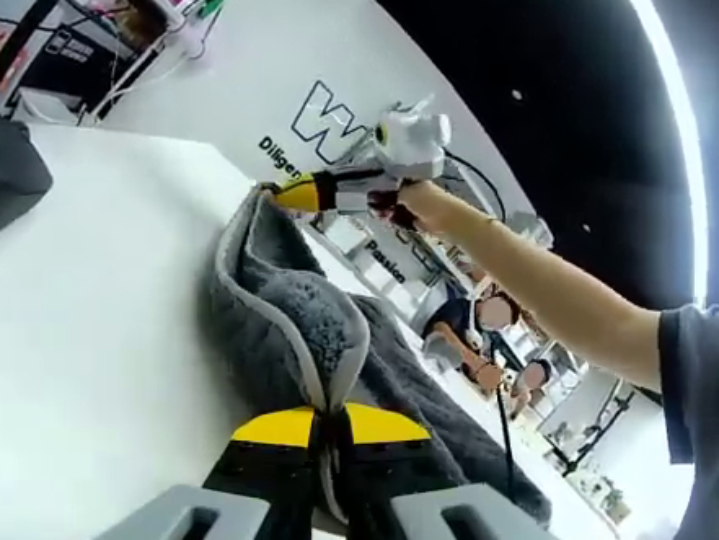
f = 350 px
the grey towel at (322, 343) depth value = 0.13 meters.
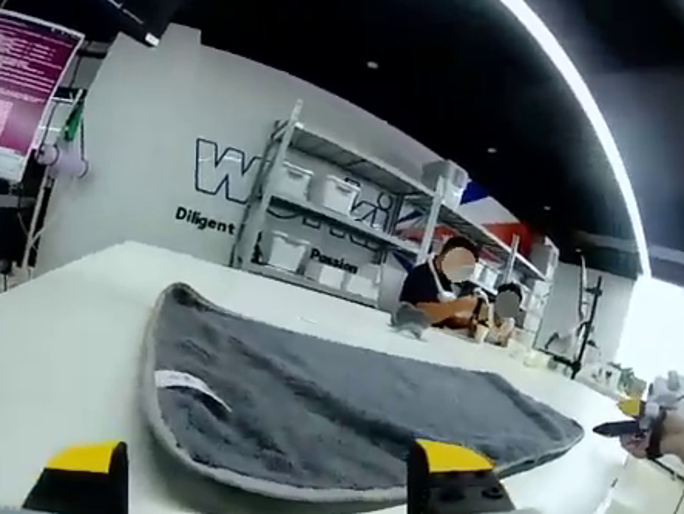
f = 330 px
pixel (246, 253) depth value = 2.23 meters.
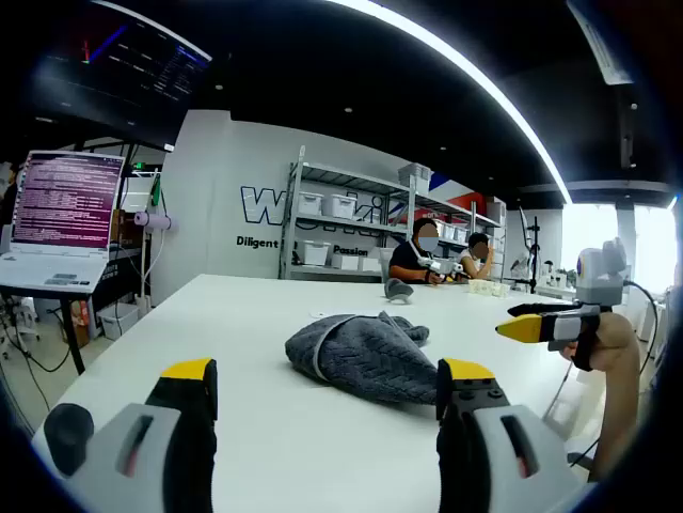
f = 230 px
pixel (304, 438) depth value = 0.18 meters.
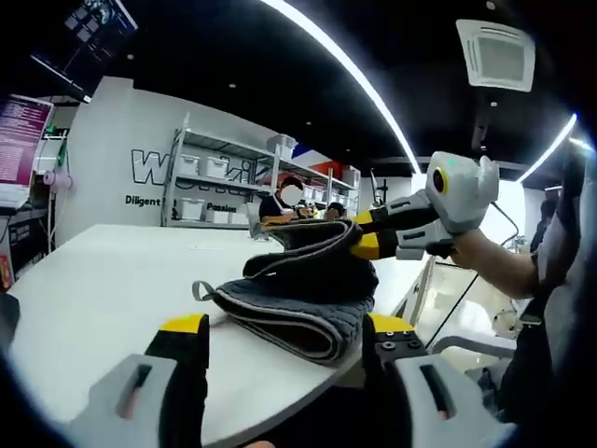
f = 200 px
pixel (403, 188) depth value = 4.88 meters.
